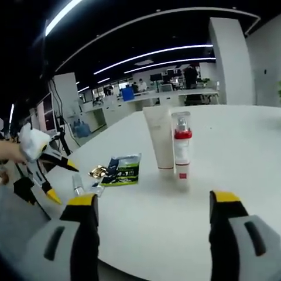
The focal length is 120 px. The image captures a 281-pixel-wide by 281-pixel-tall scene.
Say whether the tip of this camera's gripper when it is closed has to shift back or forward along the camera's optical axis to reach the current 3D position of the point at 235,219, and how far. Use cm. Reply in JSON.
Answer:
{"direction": "back", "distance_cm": 7.6}

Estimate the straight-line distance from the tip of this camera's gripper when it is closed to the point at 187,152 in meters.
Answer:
0.114

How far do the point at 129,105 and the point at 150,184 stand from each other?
269.8 cm

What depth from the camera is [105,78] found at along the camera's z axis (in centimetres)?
509.9

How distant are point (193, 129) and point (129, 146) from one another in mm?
313

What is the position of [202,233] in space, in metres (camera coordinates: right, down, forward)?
(0.102, 0.163, 0.147)

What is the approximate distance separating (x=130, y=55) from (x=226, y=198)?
205.26 inches

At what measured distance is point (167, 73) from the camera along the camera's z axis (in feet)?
14.293

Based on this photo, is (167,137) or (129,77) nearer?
(167,137)

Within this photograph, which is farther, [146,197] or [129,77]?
[129,77]

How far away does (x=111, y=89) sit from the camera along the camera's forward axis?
500.8 cm

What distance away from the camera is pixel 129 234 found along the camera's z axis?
0.605ft

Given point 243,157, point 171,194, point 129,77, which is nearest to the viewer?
point 171,194

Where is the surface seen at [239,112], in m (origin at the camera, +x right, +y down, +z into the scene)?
(0.681, -0.196, 0.632)

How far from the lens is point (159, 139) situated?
10.61 inches

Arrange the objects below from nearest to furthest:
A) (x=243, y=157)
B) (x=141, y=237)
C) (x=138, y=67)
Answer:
(x=141, y=237) → (x=243, y=157) → (x=138, y=67)

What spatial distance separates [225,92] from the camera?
1.971 meters

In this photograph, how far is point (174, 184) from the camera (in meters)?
0.283

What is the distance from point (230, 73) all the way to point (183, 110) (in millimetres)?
1988

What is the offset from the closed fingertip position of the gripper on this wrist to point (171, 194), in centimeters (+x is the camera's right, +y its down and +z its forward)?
(4.3, 6.9, 13.0)

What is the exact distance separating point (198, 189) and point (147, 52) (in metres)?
4.975

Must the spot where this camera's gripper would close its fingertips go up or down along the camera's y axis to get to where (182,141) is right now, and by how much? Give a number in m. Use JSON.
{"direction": "up", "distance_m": 0.053}

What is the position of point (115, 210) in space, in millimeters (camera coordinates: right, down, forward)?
(-61, 160, 247)

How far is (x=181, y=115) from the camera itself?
0.228 metres

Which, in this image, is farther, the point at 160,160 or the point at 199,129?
the point at 199,129

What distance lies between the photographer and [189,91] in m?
2.500

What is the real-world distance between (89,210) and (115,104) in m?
2.999
